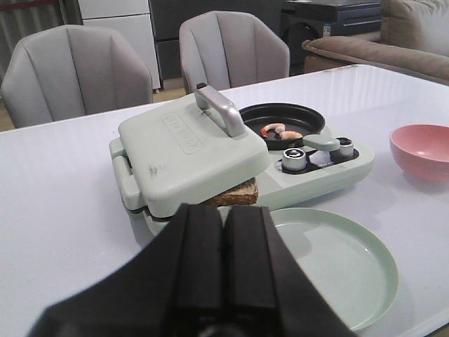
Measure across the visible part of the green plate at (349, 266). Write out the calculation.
True size ~ 15.8 cm
Edge pixels: (307, 208), (385, 312)
Size in the image = sqrt((385 - 307)**2 + (312 - 208)**2) = 130 px
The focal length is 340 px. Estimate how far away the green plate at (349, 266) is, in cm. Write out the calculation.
Depth = focal length * true size / size in the image = 340 * 15.8 / 130 = 41.3 cm
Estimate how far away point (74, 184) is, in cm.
60.1
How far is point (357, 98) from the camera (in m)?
0.890
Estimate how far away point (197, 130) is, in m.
0.485
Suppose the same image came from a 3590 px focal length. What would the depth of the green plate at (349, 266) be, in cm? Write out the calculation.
Depth = focal length * true size / size in the image = 3590 * 15.8 / 130 = 436.3 cm
